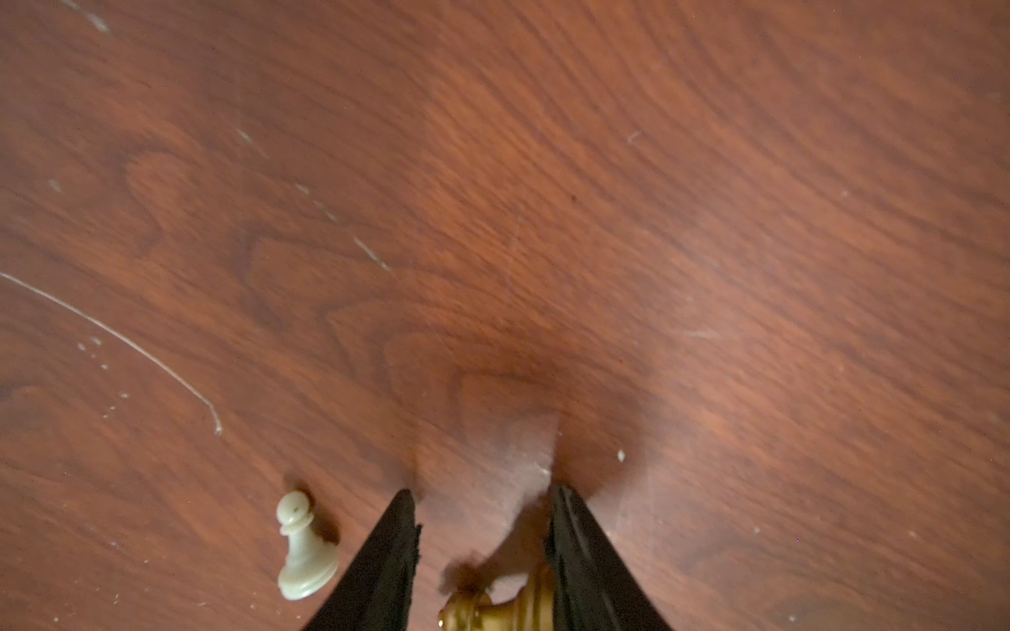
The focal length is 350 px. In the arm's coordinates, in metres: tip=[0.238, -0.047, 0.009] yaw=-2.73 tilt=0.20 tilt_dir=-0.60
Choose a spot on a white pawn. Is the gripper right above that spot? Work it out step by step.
White pawn: pixel (310, 563)
Going straight down, the gripper lands at: (491, 512)
Error right in the image ≈ -0.049 m
Error up in the image ≈ -0.015 m
Image right, in the arm's axes = (cos(yaw), sin(yaw)) = (cos(-2.73), sin(-2.73)) = (-0.916, -0.400)
Image up, in the arm's axes = (-sin(yaw), cos(yaw)) = (0.400, -0.916)
Move = error right × image right + error up × image up = -0.049 × (-0.916, -0.400) + (-0.015) × (0.400, -0.916) = (0.039, 0.033) m
New position = tip + move = (0.238, -0.047) + (0.039, 0.033) = (0.277, -0.014) m
Distance to move = √(0.039² + 0.033²) = 0.051 m
Lined up (within 0.02 m)? 0.051 ≥ 0.02, so no
